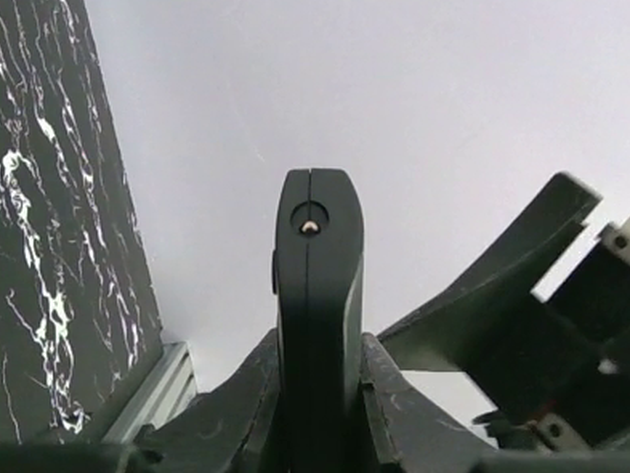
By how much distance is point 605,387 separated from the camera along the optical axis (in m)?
0.25

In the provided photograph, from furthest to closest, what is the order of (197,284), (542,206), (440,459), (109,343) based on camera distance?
1. (197,284)
2. (109,343)
3. (542,206)
4. (440,459)

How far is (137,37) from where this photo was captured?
29.61 inches

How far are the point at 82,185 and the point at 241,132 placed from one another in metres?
0.24

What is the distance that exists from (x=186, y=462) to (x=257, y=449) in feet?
0.04

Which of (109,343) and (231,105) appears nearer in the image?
(109,343)

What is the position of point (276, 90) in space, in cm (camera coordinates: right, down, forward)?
(-4.6, -17.5, 76.1)

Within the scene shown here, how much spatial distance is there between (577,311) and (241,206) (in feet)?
1.85

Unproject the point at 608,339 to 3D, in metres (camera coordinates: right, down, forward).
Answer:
(0.122, 0.043, 0.253)

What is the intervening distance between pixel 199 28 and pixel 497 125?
37.6 centimetres

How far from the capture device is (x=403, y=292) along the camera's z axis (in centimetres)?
80.3

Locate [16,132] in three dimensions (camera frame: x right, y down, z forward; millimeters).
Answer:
(-221, -77, 470)

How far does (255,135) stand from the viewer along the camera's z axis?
77.0cm

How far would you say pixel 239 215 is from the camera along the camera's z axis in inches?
31.02

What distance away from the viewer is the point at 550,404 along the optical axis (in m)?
0.26

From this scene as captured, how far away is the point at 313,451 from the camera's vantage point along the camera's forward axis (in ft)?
0.33

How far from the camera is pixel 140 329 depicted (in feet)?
2.17

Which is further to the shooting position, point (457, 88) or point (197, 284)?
point (197, 284)

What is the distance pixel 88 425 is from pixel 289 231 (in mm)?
463

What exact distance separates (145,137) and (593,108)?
1.789ft

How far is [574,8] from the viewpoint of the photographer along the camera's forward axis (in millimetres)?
733

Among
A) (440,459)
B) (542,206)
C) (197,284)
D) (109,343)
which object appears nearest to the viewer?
(440,459)

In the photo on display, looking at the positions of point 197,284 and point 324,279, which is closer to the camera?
point 324,279
